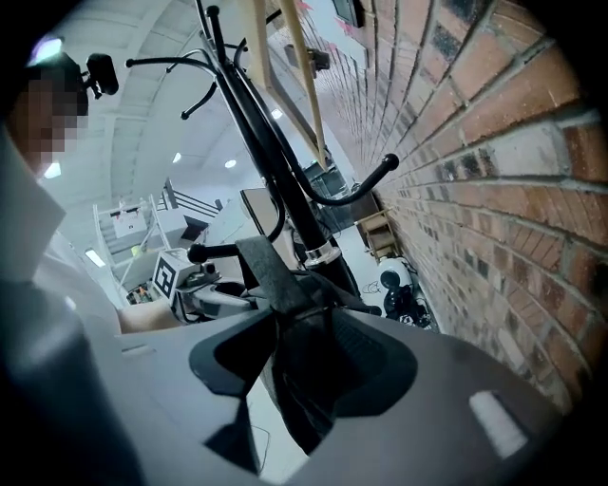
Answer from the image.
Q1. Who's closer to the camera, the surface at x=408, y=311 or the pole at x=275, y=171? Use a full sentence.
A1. Of the surface at x=408, y=311 and the pole at x=275, y=171, the one in front from the camera's view is the pole at x=275, y=171.

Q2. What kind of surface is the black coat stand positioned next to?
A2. The black coat stand is next to a brick wall.

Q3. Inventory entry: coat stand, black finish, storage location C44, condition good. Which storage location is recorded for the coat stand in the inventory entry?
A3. Location C44

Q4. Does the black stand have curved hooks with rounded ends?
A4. Yes, the black stand has curved hooks with rounded ends.

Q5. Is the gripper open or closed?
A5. It appears to be open.

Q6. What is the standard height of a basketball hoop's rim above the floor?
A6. The rim of a standard basketball hoop is 10 feet, or about 3.05 metres, above the floor.

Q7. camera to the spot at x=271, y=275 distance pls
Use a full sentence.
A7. Along the camera's viewing axis, the spot at x=271, y=275 is 4.2 inches out.

